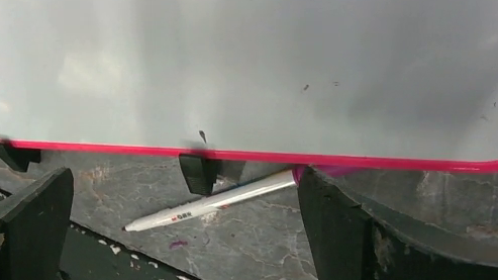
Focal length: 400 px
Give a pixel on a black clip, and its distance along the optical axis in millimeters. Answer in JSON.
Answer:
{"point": [195, 171], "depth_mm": 211}
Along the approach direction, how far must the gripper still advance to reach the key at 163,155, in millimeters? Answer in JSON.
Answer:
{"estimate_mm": null}
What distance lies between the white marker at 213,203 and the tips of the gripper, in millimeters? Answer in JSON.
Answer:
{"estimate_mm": 91}
